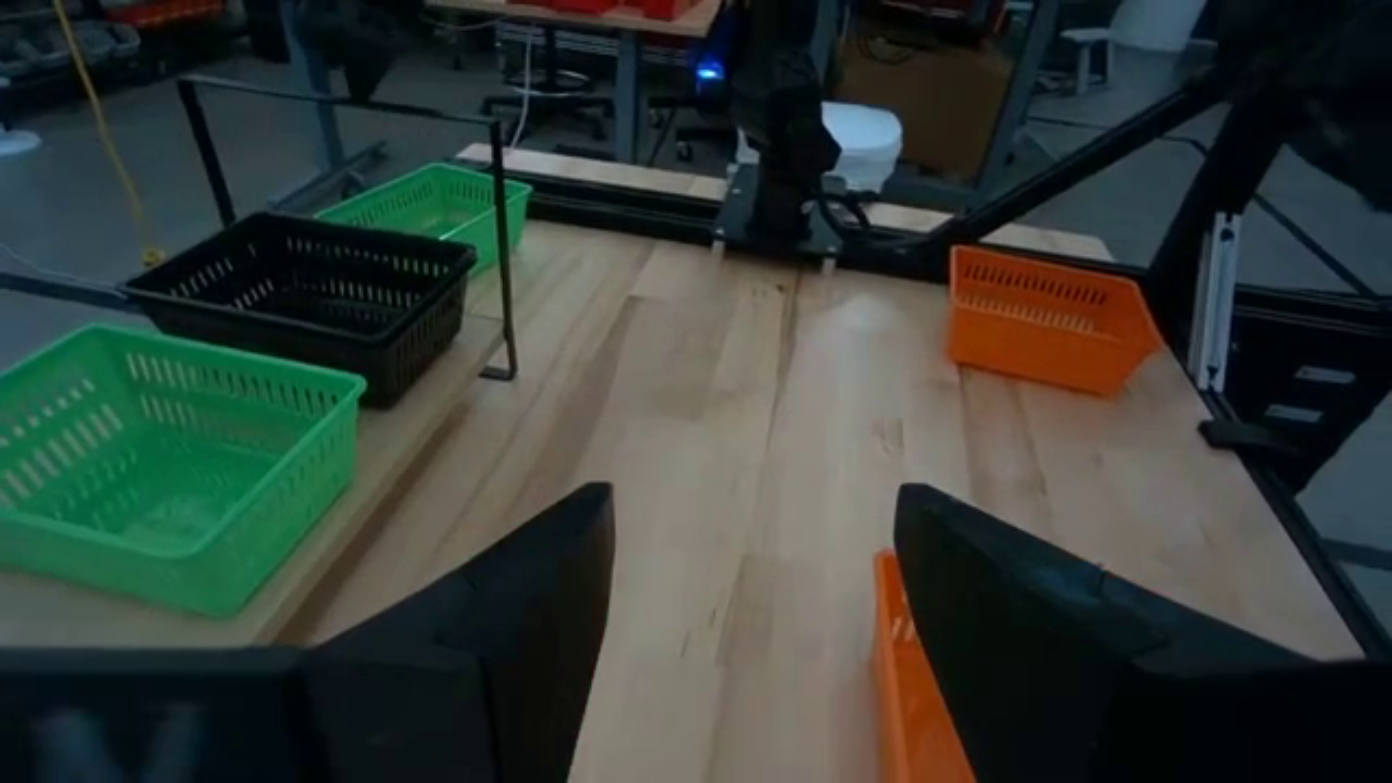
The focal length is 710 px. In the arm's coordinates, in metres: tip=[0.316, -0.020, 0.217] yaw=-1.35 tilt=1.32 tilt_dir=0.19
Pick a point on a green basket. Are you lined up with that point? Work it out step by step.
Green basket: pixel (177, 438)
Spot straight below the gripper: below the picture
Gap right in the picture ≈ -0.264 m
Gap up in the picture ≈ 0.206 m
Picture right, in the arm's axes = (cos(yaw), sin(yaw)) = (cos(-1.35), sin(-1.35)) = (0.219, -0.976)
Picture up, in the arm's axes = (-sin(yaw), cos(yaw)) = (0.976, 0.219)
Move = gap right * picture right + gap up * picture up = -0.264 * (0.219, -0.976) + 0.206 * (0.976, 0.219) = (0.143, 0.303) m
New position = tip + move = (0.316, -0.020) + (0.143, 0.303) = (0.459, 0.283) m
Length of the move = sqrt(0.143^2 + 0.303^2) = 0.335 m
Lined up (within 0.02 m)? 0.335 >= 0.02, so no
